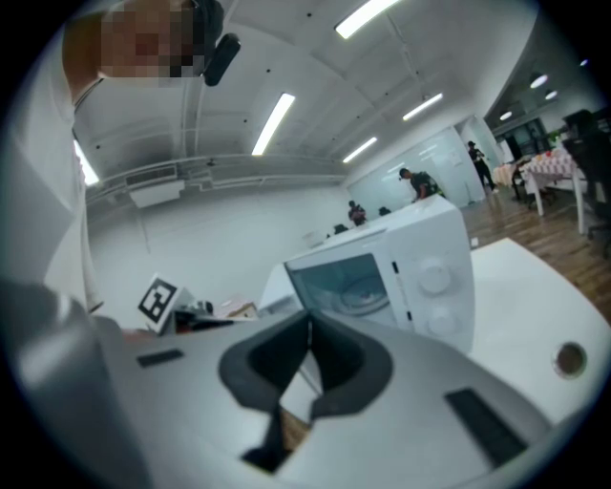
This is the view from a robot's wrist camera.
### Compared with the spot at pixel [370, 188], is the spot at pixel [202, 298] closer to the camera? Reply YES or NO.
YES

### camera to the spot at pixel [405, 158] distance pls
The depth is 3.78 metres.

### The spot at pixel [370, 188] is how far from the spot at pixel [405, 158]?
The distance is about 1.62 metres.

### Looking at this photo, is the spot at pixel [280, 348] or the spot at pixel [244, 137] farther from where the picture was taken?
It's the spot at pixel [244, 137].

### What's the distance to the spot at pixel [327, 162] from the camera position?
About 4.95 metres from the camera.

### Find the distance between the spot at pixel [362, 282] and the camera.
0.52 metres, roughly.

